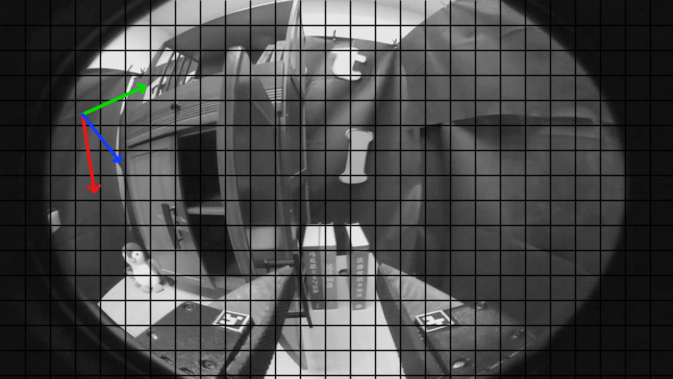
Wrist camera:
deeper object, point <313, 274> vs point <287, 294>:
point <313, 274>
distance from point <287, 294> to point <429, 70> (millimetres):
1008
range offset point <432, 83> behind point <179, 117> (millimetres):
347
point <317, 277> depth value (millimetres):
464
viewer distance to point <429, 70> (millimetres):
656
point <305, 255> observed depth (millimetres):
445
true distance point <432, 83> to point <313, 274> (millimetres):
960
